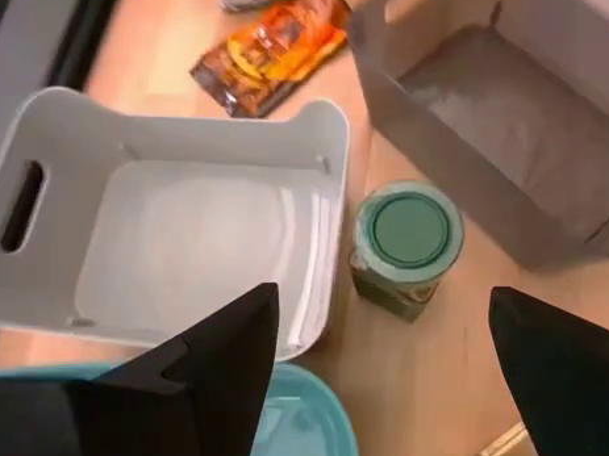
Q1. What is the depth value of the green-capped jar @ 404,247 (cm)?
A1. 17.2

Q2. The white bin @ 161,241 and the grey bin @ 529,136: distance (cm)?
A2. 26.8

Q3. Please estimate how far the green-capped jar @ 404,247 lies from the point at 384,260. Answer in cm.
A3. 1.0

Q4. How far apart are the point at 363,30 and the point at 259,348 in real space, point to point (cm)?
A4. 21.9

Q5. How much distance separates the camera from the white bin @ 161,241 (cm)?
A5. 30.7

